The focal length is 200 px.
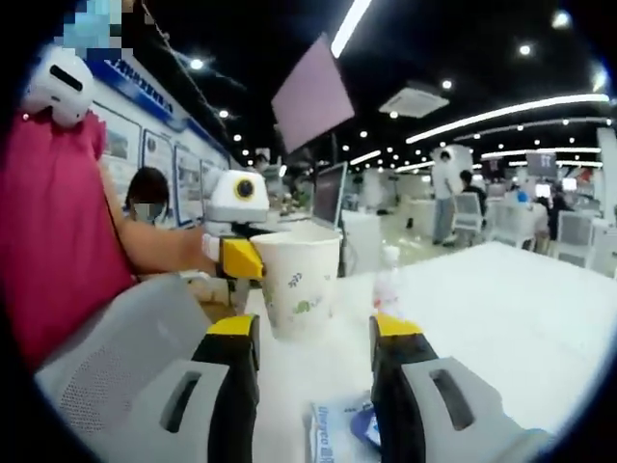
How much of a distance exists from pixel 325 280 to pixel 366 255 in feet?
6.741

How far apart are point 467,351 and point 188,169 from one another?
11.125 ft

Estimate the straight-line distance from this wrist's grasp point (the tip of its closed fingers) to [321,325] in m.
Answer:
0.022

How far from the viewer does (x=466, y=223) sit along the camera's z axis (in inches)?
87.32

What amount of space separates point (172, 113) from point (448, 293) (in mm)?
3102

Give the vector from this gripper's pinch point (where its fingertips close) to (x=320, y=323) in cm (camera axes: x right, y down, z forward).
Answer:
(-0.6, 1.5, 1.2)

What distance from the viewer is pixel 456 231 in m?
2.409

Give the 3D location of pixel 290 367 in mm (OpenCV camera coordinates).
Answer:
(-37, 234, 282)

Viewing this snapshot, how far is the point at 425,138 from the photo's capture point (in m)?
4.520

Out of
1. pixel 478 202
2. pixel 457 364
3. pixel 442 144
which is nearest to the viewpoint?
pixel 457 364

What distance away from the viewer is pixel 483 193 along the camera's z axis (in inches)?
78.88

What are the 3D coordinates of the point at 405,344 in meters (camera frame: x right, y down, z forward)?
(0.041, 0.051, 0.073)

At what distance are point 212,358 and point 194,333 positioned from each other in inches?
10.37

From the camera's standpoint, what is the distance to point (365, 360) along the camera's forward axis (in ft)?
0.936

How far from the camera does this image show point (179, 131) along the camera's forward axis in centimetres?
218.6

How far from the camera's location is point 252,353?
0.252 ft

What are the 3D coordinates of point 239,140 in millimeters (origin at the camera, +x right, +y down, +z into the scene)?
(-1833, -2194, 4575)

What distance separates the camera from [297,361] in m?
0.298

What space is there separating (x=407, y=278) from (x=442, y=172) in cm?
328.1

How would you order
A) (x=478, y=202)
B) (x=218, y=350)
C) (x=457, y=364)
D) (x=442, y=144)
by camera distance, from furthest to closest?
(x=442, y=144) > (x=478, y=202) > (x=218, y=350) > (x=457, y=364)

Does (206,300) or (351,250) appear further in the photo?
(351,250)

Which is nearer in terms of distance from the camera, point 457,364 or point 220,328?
point 457,364

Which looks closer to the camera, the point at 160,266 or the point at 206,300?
the point at 160,266

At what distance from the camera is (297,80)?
698 millimetres

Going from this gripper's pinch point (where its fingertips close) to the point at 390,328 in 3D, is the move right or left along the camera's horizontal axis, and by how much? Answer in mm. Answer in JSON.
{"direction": "right", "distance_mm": 28}

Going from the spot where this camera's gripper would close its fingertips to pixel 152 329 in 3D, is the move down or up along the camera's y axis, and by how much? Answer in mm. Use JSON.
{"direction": "down", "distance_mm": 77}

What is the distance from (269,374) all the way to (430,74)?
11.473 feet
